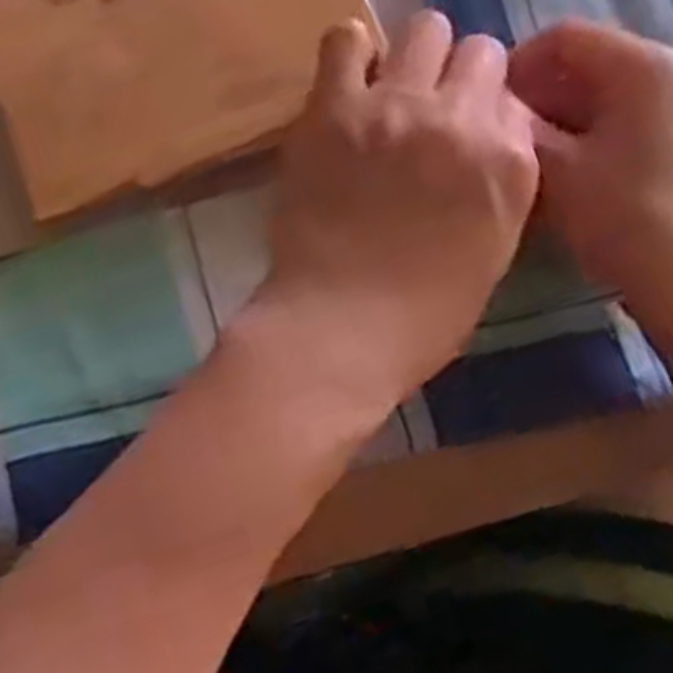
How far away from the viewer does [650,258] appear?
1.140 ft

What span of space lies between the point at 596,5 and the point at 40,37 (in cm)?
21.5

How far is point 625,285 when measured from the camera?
0.353 m

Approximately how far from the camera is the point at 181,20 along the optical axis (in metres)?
0.375

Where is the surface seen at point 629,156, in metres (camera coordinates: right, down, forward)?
(0.092, -0.058, 0.348)

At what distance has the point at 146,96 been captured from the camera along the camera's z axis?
0.370 m

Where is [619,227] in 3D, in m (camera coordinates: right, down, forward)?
(0.089, -0.036, 0.351)

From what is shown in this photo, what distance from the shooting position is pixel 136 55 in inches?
14.63

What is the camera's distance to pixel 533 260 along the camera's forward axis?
36.4 centimetres

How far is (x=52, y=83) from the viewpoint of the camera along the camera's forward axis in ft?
1.205

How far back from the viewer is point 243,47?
0.373m

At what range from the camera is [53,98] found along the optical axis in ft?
1.202

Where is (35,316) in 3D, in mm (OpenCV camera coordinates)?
(-107, -7, 364)
